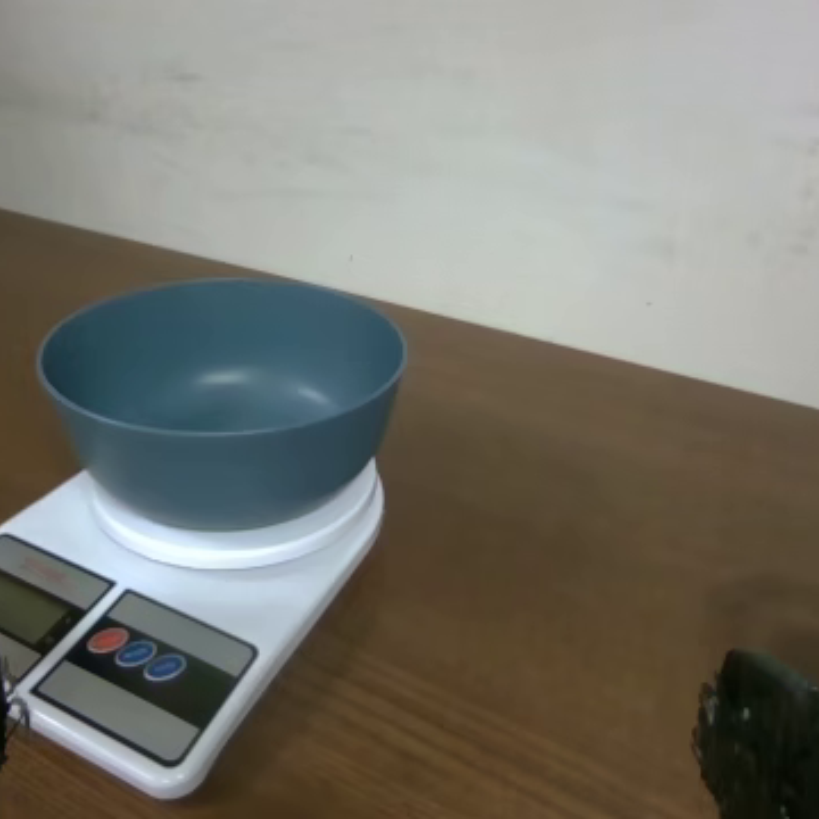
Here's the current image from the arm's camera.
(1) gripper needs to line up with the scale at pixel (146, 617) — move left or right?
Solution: Left.
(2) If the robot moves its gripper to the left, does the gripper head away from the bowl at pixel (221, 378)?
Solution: No.
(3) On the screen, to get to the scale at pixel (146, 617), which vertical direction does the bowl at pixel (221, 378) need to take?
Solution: Down.
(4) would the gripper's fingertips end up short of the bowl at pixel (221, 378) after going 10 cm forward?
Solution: Yes.
